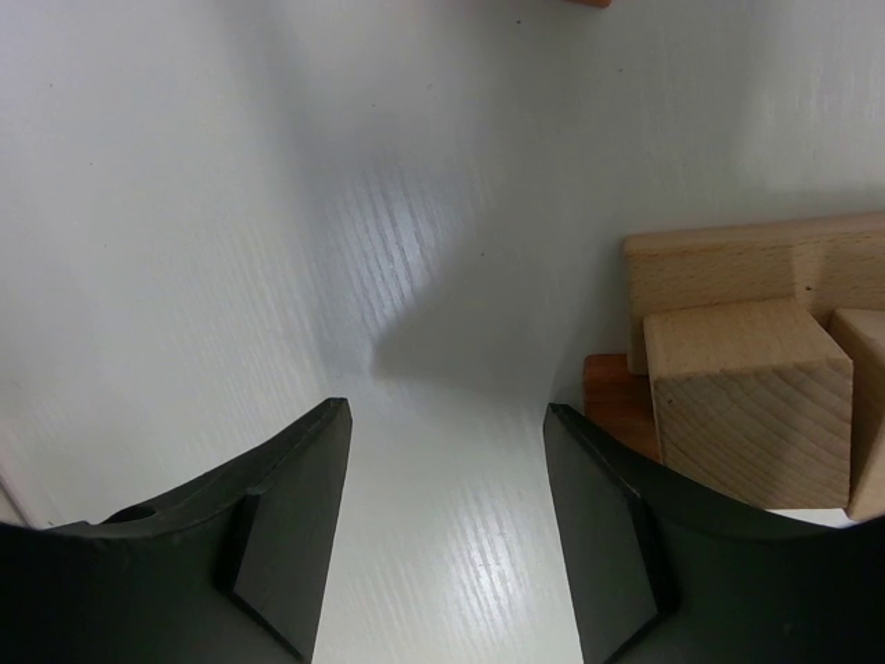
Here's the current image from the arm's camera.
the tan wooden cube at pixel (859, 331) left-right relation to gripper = right
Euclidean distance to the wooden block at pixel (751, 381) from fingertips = 0.080 m
